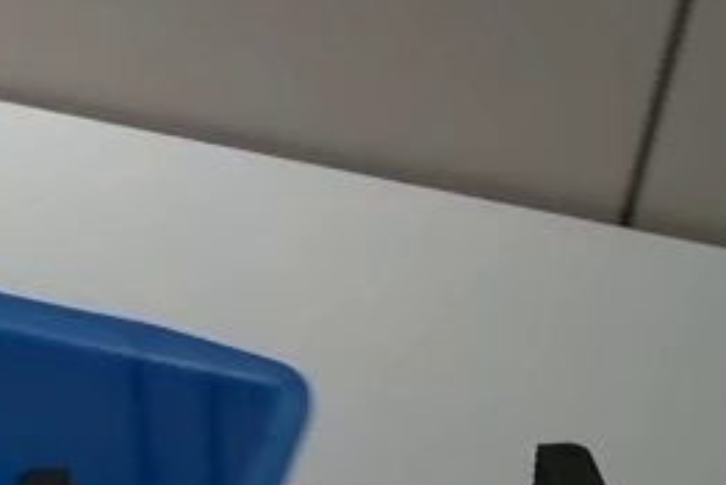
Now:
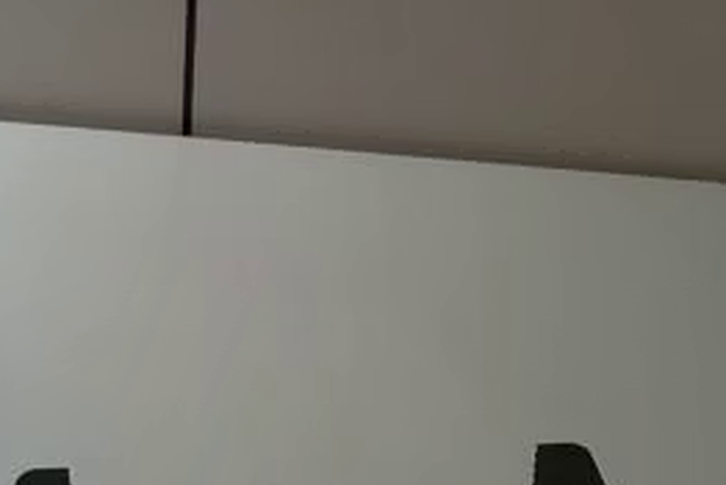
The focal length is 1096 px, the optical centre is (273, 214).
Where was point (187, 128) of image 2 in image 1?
[630, 216]
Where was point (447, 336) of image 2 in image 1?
out of view
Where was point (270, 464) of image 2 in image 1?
out of view
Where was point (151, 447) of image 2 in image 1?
out of view
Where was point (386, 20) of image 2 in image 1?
out of view
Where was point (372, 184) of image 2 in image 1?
out of view
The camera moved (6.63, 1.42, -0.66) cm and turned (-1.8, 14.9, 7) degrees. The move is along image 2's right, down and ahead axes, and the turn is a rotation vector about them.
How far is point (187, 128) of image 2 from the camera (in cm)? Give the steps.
In image 1: (630, 216)
Lens distortion: small
With the camera's turn undone = (630, 216) rotated by (1.8, -14.9, -7) degrees = (330, 158)
Disparity in x = 330 − 187 = 143 px
Pixels from centre = 330 − 273 = 57 px
Depth = (focal length × move right − pixels from centre × move ahead) ÷ disparity = (1096 × 6.63 − 57 × (-0.66)) ÷ 143 = (7266.48 − (-37.62)) ÷ 143 = 7304.1 ÷ 143 = 51.1 cm
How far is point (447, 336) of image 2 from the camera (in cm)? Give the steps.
In image 1: out of view, so can't triangulate
Estimated depth ≈ 42.1 cm
